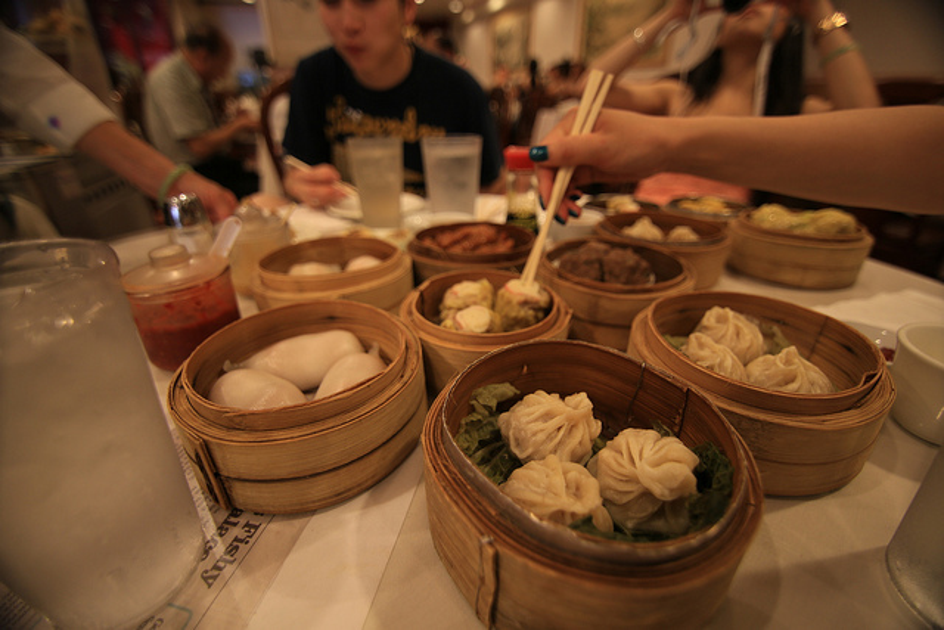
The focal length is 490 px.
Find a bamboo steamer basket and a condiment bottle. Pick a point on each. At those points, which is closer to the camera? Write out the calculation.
Bamboo steamer basket: pixel (785, 418), depth: about 27.0 cm
Condiment bottle: pixel (179, 301), depth: about 34.8 cm
Compare the depths: 27.0 < 34.8
Closer: bamboo steamer basket
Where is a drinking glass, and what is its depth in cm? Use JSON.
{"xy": [378, 177], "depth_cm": 61.1}
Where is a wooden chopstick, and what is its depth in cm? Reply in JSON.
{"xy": [567, 173], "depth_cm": 42.3}
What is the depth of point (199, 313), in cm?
35.9
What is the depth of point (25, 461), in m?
0.19
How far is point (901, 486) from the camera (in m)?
0.29
